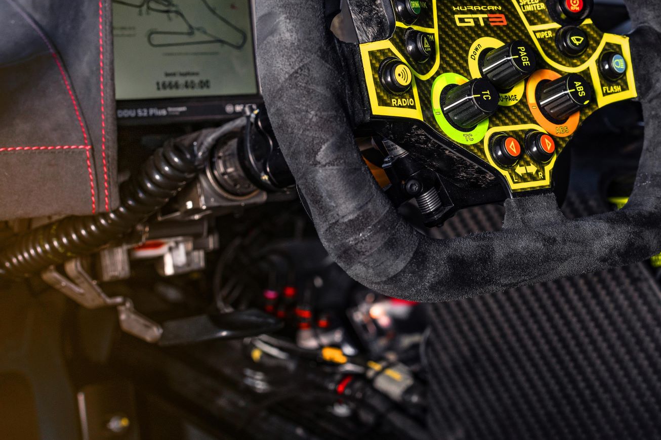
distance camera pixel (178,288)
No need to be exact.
123 centimeters
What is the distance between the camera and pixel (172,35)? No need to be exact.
96 centimeters
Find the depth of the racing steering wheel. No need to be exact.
66 centimeters
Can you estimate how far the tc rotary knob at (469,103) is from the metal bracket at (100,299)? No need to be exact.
47 centimeters
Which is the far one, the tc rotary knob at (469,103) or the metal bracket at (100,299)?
the metal bracket
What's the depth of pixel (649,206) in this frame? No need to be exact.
72 centimeters
